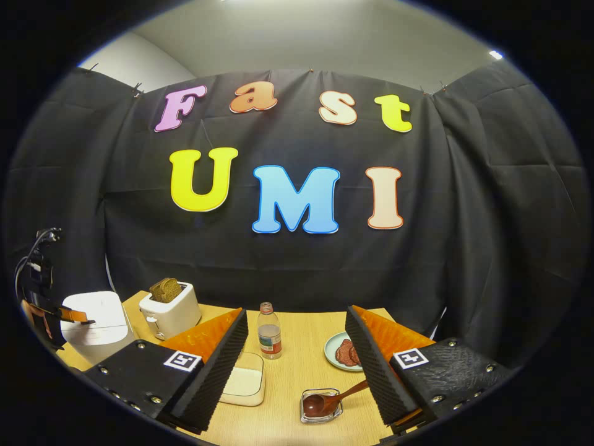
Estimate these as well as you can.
### Check whether the distance from the camera to the small bottle seen at (x=269, y=331) exceeds 100 cm. (yes/no)
no

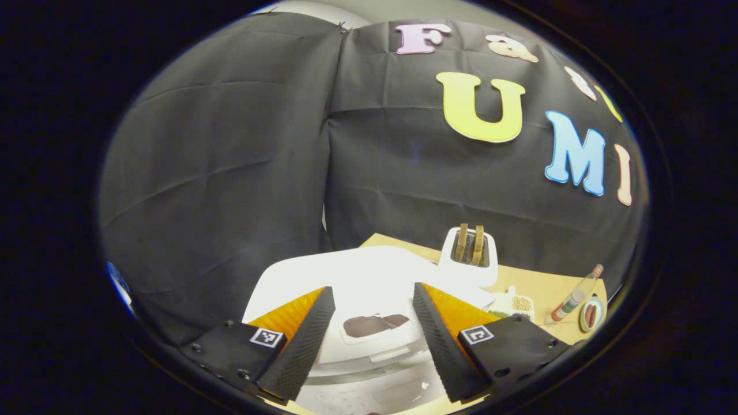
### Check whether the distance from the camera to the surface at (x=494, y=147) exceeds 37 cm. (yes/no)
yes

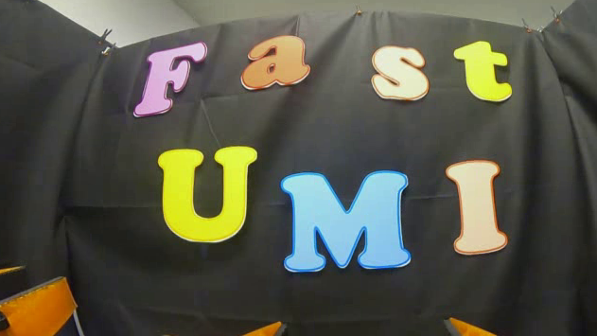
### Check whether the distance from the camera to the surface at (x=444, y=30) exceeds 230 cm. (yes/no)
no

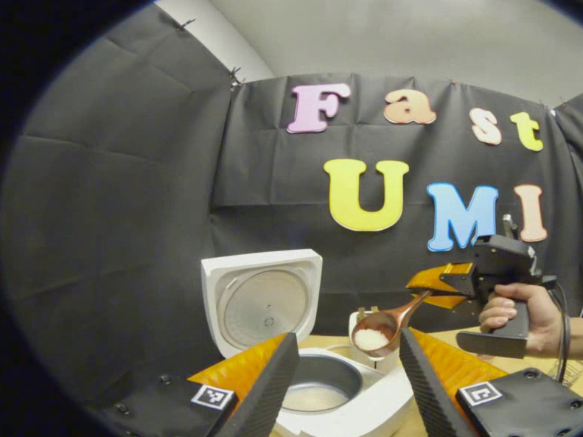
### Check whether the distance from the camera to the surface at (x=256, y=206) exceeds 65 cm. (yes/no)
yes

